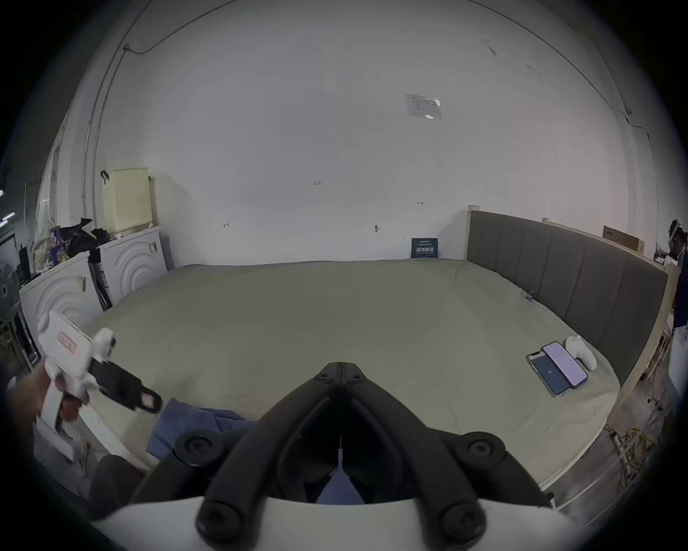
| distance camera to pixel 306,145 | 40.3 inches |
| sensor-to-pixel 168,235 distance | 48.0 inches |
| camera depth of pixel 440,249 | 47.4 inches |
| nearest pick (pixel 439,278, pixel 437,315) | pixel 437,315 |
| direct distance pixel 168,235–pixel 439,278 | 74.7 inches |
